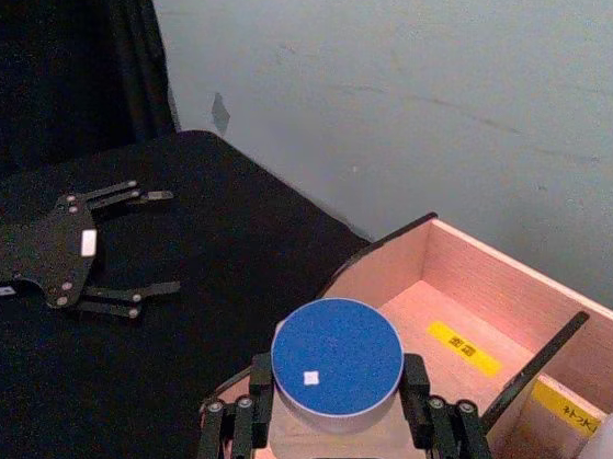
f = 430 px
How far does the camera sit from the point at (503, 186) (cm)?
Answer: 33.7 cm, roughly.
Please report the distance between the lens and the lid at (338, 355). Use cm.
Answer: 14.7 cm.
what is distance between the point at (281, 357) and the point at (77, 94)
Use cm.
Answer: About 85.8 cm.
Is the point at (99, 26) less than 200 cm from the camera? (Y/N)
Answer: Y.
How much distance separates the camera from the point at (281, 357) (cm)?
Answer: 14.8 cm or so.
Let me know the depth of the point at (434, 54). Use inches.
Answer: Somewhere near 13.6 in.
